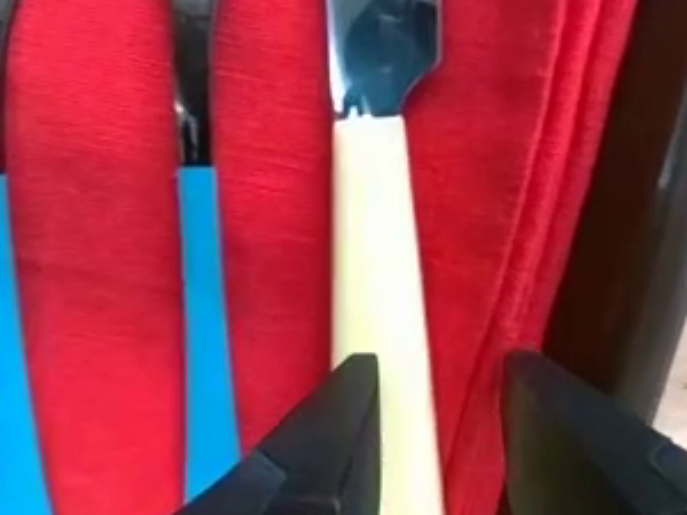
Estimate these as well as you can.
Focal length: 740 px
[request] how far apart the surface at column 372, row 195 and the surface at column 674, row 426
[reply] 6.9 centimetres
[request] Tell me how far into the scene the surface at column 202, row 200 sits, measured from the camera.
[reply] 11.5 centimetres
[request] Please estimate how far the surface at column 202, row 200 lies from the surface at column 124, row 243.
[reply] 1.5 centimetres
